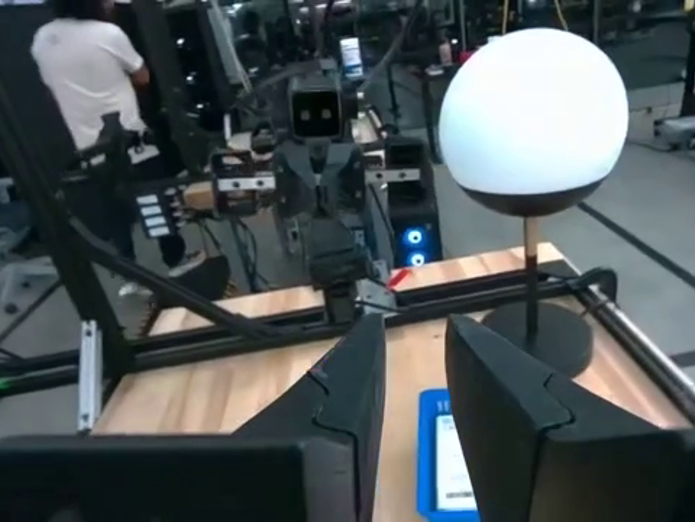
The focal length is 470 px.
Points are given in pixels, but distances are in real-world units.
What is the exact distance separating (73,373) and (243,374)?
0.292m

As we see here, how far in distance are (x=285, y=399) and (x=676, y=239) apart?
300.5cm

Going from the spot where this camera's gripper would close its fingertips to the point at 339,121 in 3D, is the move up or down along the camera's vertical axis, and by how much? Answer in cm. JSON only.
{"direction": "up", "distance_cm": 13.9}

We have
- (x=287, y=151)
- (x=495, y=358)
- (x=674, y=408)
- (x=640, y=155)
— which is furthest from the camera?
(x=640, y=155)

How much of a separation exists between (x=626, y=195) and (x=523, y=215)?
10.211ft

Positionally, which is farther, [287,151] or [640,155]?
[640,155]

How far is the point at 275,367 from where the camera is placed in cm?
71.3

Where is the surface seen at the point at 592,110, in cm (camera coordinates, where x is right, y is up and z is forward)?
(23.9, 14.6, 44.2)

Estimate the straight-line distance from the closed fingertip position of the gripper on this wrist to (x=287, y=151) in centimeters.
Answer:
31.3

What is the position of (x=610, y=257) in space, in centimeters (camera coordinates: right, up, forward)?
(140.6, 2.0, 243.1)

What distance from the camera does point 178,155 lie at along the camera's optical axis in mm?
2195

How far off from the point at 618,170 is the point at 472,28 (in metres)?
1.736

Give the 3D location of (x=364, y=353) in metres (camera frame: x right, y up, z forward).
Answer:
(0.003, -0.016, 0.084)

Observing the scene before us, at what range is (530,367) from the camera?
7.7 cm

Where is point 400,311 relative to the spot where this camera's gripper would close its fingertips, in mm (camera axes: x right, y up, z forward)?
(67, -61, 638)

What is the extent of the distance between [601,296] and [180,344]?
2.194ft

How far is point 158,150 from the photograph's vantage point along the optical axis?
215.5cm

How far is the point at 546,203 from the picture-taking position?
47.8cm

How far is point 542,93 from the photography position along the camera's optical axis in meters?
0.450

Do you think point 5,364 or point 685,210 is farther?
point 685,210

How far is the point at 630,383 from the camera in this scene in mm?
545

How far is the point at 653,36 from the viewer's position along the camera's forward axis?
4.236 meters

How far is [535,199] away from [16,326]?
3305 mm

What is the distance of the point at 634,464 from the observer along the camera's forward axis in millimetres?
42

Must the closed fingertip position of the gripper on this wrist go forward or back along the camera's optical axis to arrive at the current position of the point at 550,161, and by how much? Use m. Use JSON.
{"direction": "forward", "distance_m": 0.346}

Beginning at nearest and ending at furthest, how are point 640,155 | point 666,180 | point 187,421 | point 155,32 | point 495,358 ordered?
point 495,358 → point 187,421 → point 155,32 → point 666,180 → point 640,155

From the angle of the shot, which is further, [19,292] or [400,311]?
[19,292]
